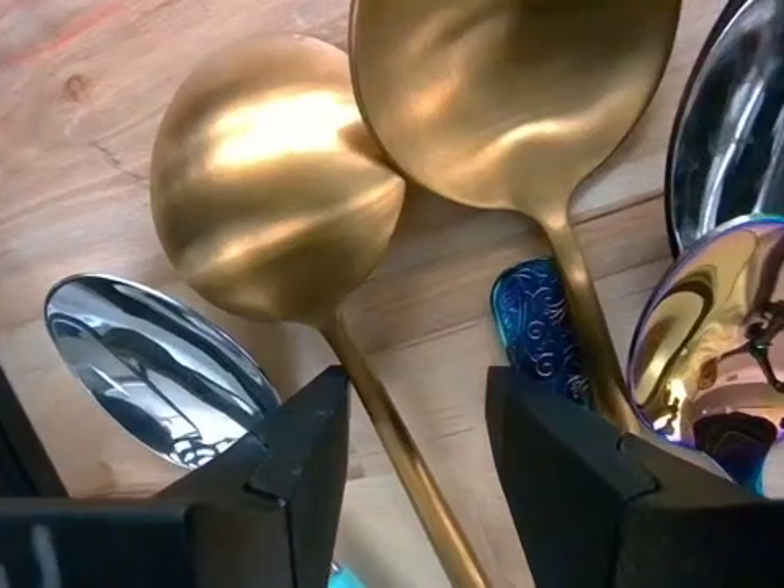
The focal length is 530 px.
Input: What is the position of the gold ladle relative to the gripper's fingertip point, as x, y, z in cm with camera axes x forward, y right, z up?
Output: [-2.0, -2.6, 3.9]
